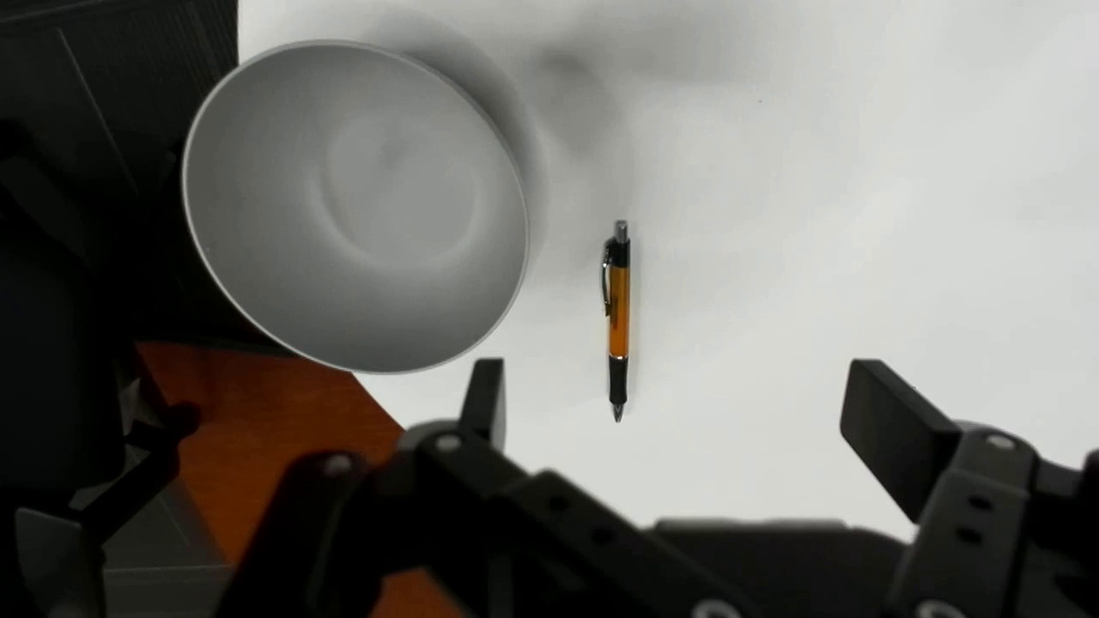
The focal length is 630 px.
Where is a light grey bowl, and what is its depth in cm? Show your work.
Pixel: (368, 207)
Edges: (290, 348), (421, 64)
Span in the image = sqrt((421 - 290)^2 + (348 - 64)^2) = 313 px
Physical span ≈ 16.5 cm
Distance = focal length * physical span / span in the image = 630 * 16.5 / 313 = 33.2 cm
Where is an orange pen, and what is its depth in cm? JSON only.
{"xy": [618, 314], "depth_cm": 38.4}
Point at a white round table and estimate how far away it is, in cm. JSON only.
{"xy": [789, 215], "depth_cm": 35.7}
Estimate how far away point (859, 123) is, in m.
0.331
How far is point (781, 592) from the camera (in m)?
0.083
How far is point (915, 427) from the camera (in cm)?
12.8
